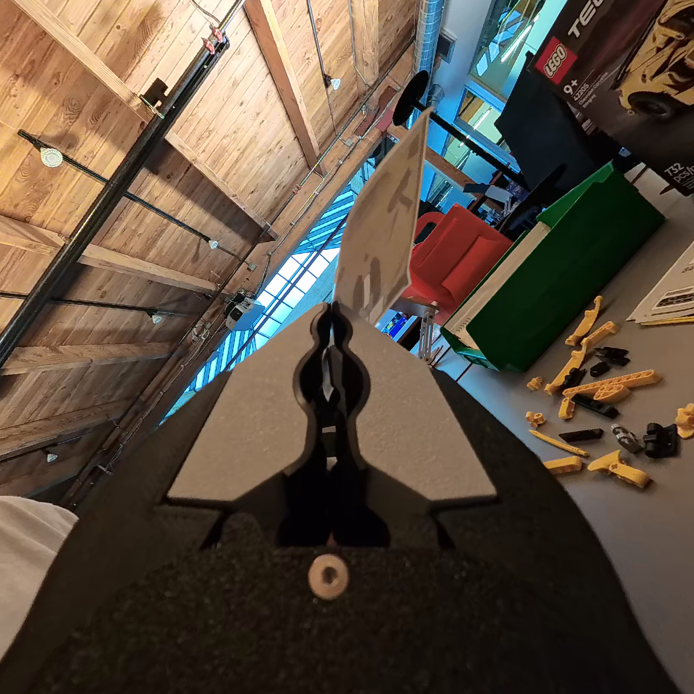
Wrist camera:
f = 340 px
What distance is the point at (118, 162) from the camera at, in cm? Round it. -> 277 centimetres.
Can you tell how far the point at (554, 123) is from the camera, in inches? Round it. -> 42 inches.
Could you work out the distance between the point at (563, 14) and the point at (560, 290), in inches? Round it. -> 12 inches.
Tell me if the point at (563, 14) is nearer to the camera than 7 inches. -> No.
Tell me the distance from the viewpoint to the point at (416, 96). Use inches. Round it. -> 106 inches.
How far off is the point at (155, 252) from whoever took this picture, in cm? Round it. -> 388 centimetres.
